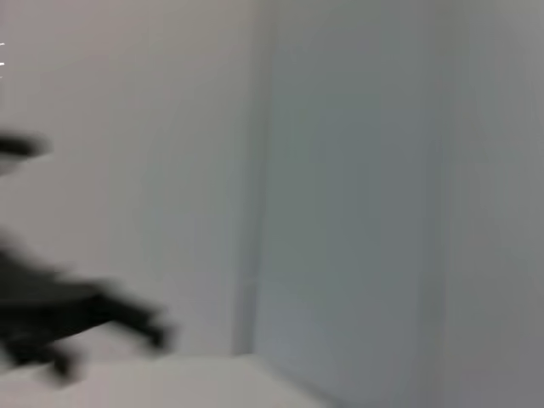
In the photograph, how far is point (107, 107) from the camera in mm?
777

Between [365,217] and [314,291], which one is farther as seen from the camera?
[314,291]

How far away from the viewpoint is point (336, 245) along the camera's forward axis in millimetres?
705

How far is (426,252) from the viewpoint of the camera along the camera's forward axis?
1.914 ft

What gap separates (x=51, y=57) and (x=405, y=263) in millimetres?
558

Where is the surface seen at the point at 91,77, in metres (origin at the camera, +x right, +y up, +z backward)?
(-0.274, 0.188, -0.763)

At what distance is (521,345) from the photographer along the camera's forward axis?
19.32 inches

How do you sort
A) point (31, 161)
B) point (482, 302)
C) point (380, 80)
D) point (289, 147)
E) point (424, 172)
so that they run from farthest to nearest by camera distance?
point (289, 147) > point (31, 161) > point (380, 80) > point (424, 172) > point (482, 302)

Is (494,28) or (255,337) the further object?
(255,337)

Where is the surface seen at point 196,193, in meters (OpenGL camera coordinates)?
(-0.137, 0.020, -0.867)

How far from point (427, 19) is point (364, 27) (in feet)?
0.341

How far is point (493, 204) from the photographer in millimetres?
520

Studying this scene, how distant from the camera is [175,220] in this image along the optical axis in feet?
2.773

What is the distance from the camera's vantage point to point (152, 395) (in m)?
0.691

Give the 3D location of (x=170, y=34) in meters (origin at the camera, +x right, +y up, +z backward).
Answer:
(-0.172, 0.275, -0.832)

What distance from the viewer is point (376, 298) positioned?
641 millimetres

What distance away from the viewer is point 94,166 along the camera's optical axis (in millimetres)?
768

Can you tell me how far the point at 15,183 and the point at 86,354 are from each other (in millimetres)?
271

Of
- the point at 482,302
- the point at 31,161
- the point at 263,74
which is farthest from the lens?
the point at 263,74

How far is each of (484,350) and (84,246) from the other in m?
0.557

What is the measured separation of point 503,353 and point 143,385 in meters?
0.475

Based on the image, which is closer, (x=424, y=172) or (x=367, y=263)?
(x=424, y=172)

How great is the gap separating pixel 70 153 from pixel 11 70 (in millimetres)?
131
